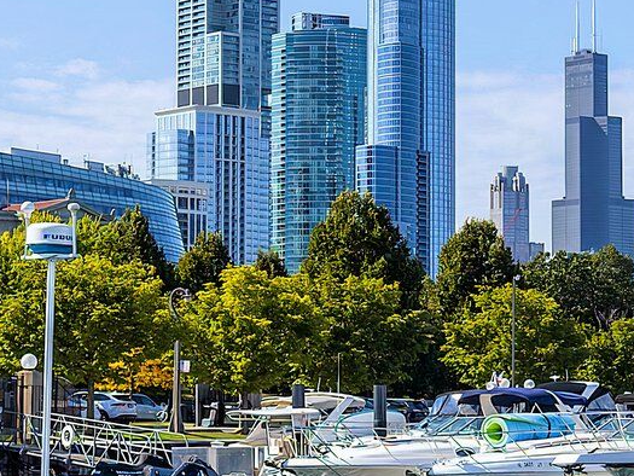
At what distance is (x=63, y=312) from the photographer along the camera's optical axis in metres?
59.6

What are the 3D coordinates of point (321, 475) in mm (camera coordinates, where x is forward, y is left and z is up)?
(37312, -112, -5565)

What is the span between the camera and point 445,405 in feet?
143

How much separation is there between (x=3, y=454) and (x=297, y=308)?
2301cm

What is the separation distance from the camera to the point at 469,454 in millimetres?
33843

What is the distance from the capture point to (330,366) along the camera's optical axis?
221ft

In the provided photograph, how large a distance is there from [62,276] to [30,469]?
52.8 feet

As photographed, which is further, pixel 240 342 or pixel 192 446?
pixel 240 342

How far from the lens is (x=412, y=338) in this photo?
230ft

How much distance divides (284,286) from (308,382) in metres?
4.13

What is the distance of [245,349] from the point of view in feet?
213

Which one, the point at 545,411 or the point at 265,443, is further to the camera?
the point at 265,443

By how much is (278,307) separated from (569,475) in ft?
112

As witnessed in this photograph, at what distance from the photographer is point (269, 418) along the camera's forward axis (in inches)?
1941

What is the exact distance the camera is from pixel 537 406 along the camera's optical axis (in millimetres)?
41181

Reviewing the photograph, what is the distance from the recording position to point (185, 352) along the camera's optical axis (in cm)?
6553

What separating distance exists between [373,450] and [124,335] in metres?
25.8

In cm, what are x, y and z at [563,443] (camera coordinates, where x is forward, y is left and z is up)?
(3341, -520, -435)

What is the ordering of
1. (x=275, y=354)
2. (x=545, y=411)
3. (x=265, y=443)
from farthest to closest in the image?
(x=275, y=354)
(x=265, y=443)
(x=545, y=411)

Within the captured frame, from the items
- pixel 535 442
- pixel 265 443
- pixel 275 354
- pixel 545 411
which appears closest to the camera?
pixel 535 442

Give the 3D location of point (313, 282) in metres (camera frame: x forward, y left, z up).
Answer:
(72.25, 0.16, -2.00)

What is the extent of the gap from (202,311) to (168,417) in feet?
48.2

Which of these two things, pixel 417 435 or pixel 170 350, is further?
pixel 170 350
